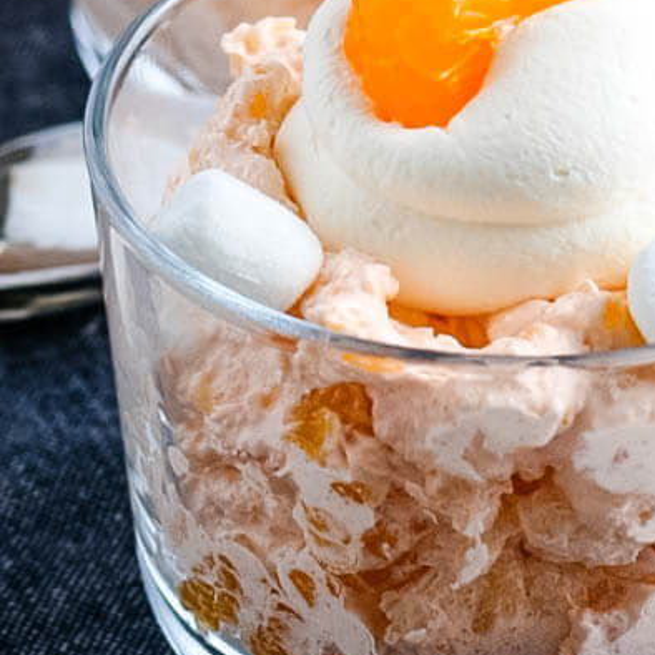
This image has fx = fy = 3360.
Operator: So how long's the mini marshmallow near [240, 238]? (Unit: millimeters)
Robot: 15 mm.
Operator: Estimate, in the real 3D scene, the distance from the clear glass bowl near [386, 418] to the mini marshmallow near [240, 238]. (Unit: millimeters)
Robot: Estimated: 24 mm.
